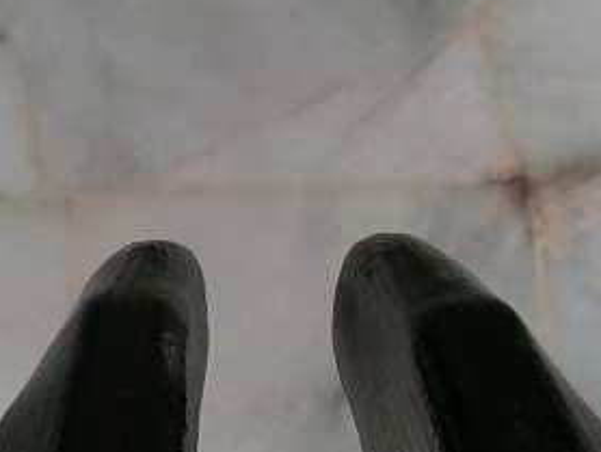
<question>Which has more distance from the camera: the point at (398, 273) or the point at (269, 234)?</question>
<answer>point at (269, 234)</answer>
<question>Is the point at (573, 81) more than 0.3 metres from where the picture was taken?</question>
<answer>Yes</answer>
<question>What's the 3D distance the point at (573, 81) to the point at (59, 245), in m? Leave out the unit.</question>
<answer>0.45</answer>
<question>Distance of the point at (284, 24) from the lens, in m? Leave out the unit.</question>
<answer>0.77</answer>
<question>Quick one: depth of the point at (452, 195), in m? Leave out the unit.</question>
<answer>0.72</answer>
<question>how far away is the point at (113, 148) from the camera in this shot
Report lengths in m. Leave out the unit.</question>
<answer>0.74</answer>
